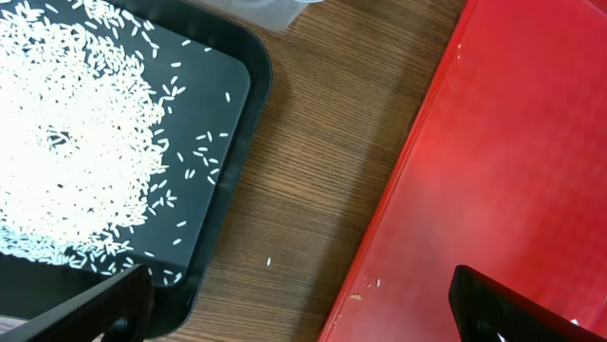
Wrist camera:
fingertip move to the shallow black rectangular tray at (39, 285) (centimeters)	16.1 to the left, then 7.2 down, then 6.6 forward
